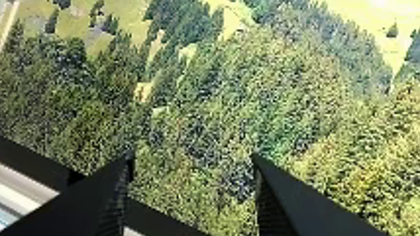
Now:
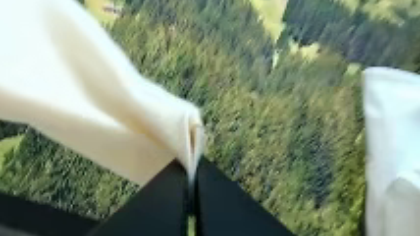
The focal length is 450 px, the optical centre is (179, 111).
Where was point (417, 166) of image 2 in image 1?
out of view
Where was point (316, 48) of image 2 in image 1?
out of view
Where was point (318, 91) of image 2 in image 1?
out of view
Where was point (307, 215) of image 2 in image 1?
out of view
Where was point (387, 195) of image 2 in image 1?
out of view
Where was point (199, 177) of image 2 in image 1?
on the gripper
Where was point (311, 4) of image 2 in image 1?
out of view
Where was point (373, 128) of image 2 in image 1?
out of view
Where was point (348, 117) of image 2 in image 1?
out of view
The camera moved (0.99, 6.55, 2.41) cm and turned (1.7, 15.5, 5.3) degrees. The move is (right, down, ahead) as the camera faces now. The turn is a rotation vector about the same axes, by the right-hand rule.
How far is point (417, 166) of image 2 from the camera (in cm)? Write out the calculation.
Match in image 1: out of view, so can't triangulate
Depth ≈ 42.4 cm
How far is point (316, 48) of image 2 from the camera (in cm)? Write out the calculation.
Match in image 1: out of view, so can't triangulate
Depth ≈ 53.5 cm
